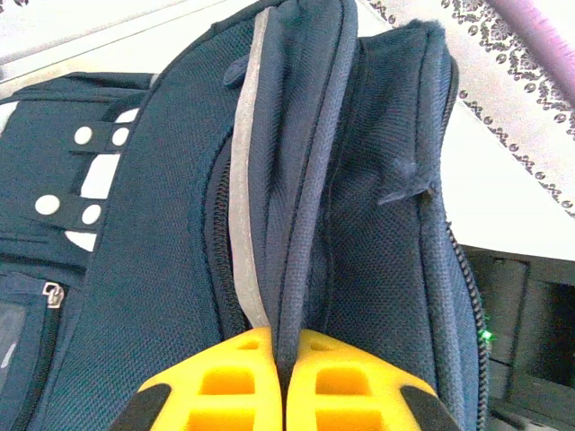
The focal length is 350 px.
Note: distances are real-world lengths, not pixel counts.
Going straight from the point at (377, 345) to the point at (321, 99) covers 59 millimetres.
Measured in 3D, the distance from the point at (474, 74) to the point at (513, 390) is 558 millimetres.
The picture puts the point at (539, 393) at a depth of 124 millimetres.
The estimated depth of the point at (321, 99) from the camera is 84 millimetres.
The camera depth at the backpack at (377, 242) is 86 millimetres.
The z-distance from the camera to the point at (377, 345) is 81 millimetres.
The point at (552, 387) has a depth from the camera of 123 millimetres.
